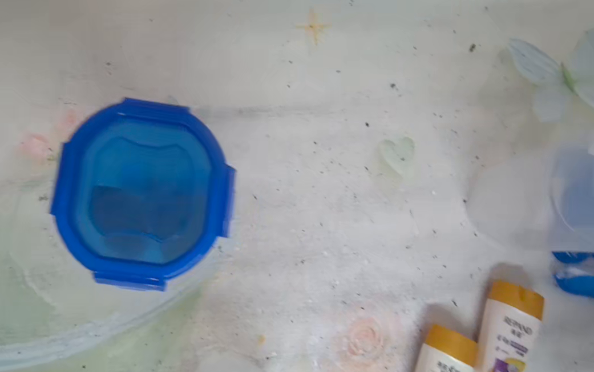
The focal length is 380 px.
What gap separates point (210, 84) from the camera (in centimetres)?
34.6

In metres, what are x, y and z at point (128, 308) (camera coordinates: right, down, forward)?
(-0.140, 0.095, 0.301)

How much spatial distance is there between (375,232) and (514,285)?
0.12 m

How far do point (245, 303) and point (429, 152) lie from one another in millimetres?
211

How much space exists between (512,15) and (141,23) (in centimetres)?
36.2

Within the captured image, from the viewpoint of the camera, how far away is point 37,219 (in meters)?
0.30

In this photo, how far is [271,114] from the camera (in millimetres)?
352

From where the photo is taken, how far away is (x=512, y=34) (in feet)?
1.34

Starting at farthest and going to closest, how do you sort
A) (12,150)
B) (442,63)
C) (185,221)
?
(442,63)
(12,150)
(185,221)

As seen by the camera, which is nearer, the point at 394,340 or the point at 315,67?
the point at 394,340

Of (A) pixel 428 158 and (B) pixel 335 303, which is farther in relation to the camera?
(A) pixel 428 158

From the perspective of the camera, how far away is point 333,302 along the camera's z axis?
332 mm

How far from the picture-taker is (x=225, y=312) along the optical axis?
0.31 metres

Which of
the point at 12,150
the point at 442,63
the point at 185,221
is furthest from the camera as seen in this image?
the point at 442,63

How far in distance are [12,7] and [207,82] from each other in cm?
18.6

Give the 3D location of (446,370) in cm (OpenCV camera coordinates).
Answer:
(11.6, 13.8, 31.5)

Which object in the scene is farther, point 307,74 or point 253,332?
point 307,74

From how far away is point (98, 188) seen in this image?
0.18 meters

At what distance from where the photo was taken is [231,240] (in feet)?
1.07

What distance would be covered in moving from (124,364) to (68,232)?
0.17 metres

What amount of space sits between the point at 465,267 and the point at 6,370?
393mm

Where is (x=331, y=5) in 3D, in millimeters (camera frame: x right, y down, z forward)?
(30, -162, 381)

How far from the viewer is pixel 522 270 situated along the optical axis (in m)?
0.37
